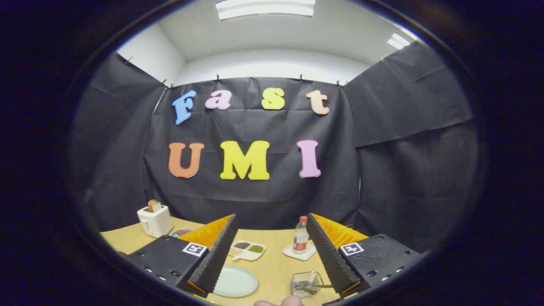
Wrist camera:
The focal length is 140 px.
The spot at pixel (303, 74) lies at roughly 129.1 cm from the camera.
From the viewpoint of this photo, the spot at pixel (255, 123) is 106.5 cm away.
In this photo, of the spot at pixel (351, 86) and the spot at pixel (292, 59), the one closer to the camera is the spot at pixel (351, 86).
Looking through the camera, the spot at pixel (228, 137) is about 101.9 cm away.
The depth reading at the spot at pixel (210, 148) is 98.9 cm.
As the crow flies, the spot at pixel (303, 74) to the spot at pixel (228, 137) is 116.6 cm.
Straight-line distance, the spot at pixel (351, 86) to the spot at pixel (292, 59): 88.8 cm.
